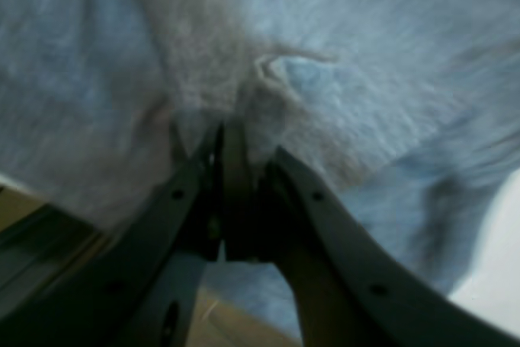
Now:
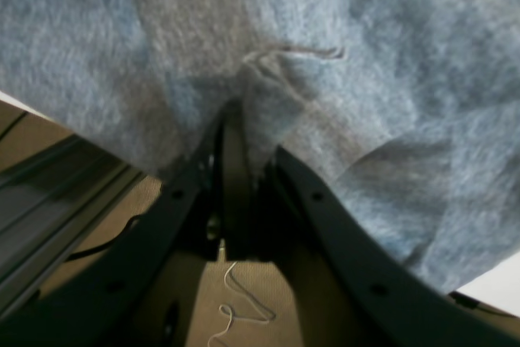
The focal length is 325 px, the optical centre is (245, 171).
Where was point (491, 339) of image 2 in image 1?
on the gripper
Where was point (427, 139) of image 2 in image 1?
hidden
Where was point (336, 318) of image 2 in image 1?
on the gripper
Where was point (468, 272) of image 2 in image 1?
hidden
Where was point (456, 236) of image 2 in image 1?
hidden
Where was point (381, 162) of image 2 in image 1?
hidden
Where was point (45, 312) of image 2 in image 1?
on the gripper
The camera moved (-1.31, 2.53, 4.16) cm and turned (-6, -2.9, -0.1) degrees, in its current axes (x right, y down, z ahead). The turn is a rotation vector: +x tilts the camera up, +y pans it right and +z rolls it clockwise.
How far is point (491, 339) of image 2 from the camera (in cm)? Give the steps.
Match in image 1: it moves with the camera, so can't triangulate
Depth by eye ≈ 4.9 cm
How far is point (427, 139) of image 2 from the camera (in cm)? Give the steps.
Match in image 1: hidden, so can't triangulate
Depth by eye ≈ 13.7 cm
